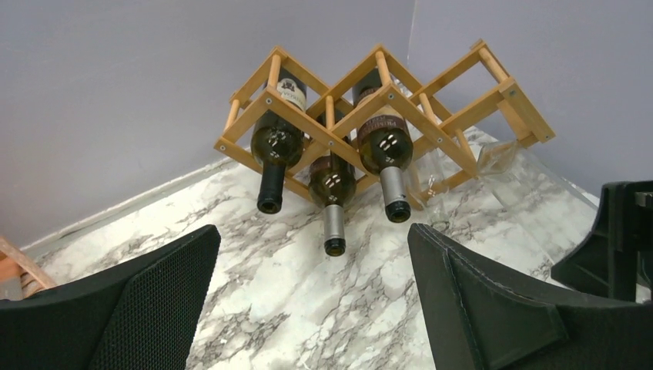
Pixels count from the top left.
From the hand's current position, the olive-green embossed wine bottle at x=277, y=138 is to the left.
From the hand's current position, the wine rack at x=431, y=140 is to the right.
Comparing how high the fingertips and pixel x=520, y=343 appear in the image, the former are higher.
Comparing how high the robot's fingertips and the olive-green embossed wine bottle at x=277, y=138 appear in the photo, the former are lower.
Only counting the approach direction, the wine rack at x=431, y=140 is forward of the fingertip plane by 0.27 m.
